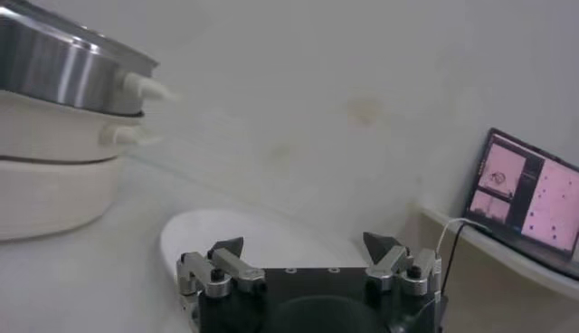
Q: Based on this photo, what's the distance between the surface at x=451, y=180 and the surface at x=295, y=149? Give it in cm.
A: Taking depth into account, the surface at x=451, y=180 and the surface at x=295, y=149 are 42.6 centimetres apart.
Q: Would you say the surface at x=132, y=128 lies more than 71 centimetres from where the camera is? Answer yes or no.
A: No.
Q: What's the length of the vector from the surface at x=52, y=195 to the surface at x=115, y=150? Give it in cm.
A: distance from the surface at x=52, y=195 to the surface at x=115, y=150 is roughly 8.2 centimetres
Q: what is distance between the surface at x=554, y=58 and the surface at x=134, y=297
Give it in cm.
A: The segment joining the surface at x=554, y=58 and the surface at x=134, y=297 has a length of 103.5 centimetres.
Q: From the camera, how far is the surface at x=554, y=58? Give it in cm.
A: The camera sees the surface at x=554, y=58 at a depth of 76.3 centimetres.
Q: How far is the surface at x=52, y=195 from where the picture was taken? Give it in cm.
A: The photo places the surface at x=52, y=195 at a depth of 30.1 centimetres.
